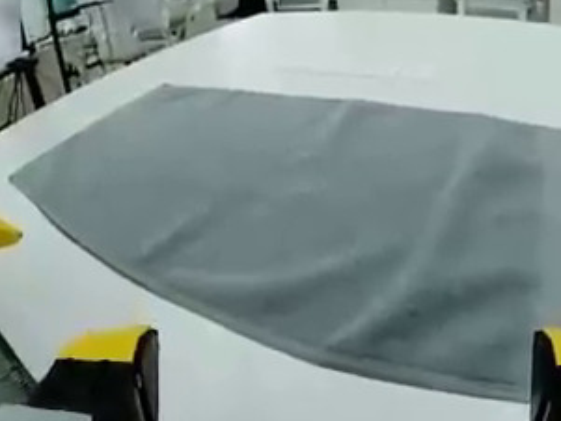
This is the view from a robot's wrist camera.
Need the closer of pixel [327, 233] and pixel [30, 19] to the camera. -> Pixel [327, 233].
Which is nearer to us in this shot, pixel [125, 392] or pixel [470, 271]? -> That would be pixel [125, 392].
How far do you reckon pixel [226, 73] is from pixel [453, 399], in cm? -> approx 65.1cm
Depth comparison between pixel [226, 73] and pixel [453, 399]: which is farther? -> Pixel [226, 73] is the farther one.
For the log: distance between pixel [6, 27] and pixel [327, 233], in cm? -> It's about 90.5cm.
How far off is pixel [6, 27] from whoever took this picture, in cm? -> I'd estimate 69.3cm.
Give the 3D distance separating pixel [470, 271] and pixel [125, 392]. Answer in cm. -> Looks like 22.7cm.
